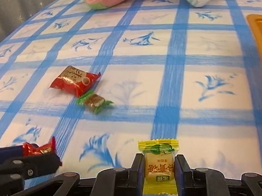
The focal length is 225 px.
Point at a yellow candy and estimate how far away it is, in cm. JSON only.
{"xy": [159, 167], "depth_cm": 13.5}
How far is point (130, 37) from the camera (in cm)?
39.1
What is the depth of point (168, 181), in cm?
13.1
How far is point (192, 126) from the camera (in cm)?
24.2
